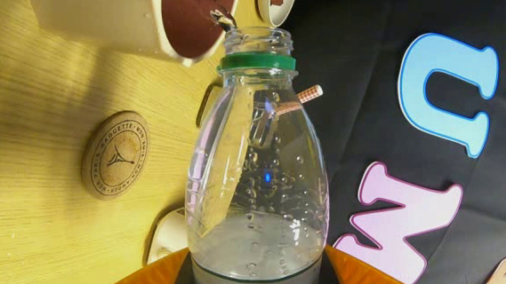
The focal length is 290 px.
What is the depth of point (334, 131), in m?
0.67
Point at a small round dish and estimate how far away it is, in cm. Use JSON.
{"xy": [281, 12], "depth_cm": 58.9}
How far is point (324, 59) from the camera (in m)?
0.69
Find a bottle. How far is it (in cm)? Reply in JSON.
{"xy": [257, 205], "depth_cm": 9.8}
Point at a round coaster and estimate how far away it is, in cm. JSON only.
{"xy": [115, 147], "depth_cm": 24.2}
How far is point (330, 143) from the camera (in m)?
0.67
